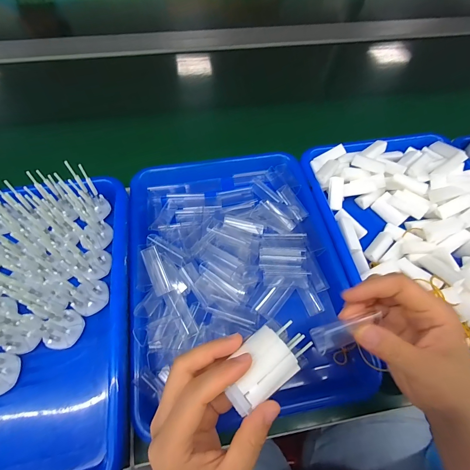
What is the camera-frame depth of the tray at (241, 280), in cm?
35.6
